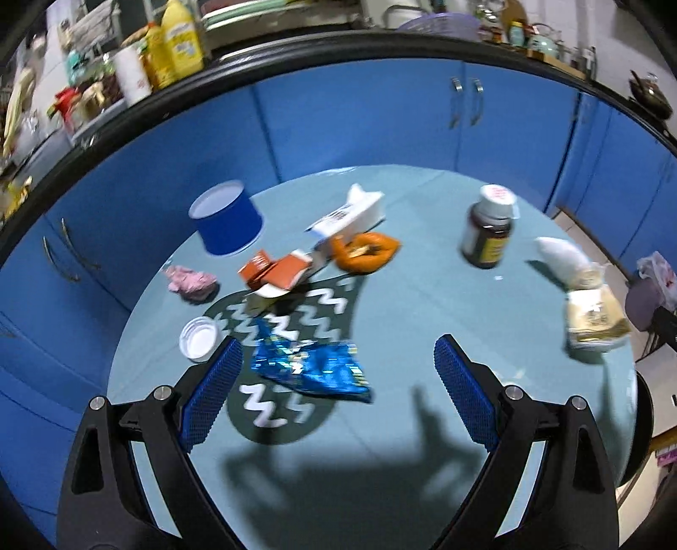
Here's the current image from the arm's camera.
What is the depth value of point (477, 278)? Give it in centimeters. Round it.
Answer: Approximately 21 cm.
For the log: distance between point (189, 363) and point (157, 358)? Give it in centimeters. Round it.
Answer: Approximately 4 cm.
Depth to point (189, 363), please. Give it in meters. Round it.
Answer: Approximately 0.19 m.
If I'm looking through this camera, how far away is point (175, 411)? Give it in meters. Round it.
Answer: Approximately 0.06 m.
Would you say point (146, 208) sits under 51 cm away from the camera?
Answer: Yes.
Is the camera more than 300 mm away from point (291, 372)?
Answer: No.
